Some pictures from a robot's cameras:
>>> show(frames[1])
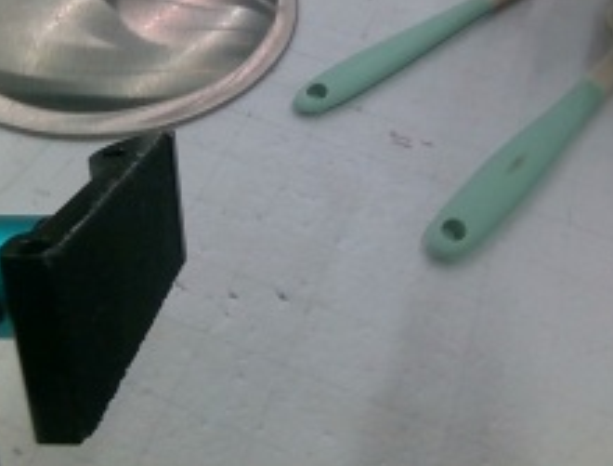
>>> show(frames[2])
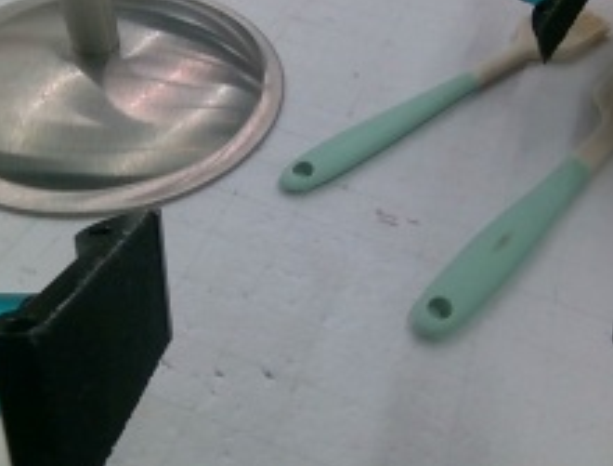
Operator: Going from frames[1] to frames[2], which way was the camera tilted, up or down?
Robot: up
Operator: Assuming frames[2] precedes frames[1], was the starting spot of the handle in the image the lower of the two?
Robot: yes
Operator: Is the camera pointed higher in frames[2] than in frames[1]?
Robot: yes
